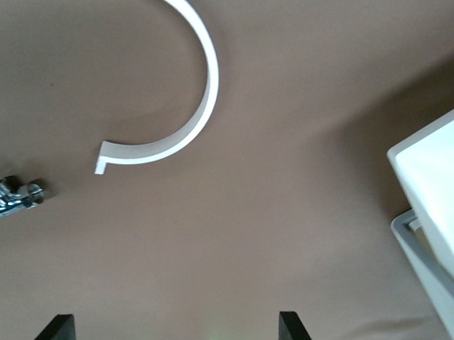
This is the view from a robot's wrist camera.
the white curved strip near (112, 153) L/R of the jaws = left
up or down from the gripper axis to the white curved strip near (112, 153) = up
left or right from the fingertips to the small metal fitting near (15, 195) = left
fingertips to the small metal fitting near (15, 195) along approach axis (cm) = 19.0
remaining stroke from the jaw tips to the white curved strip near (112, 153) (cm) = 17.4
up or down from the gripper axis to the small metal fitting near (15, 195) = up
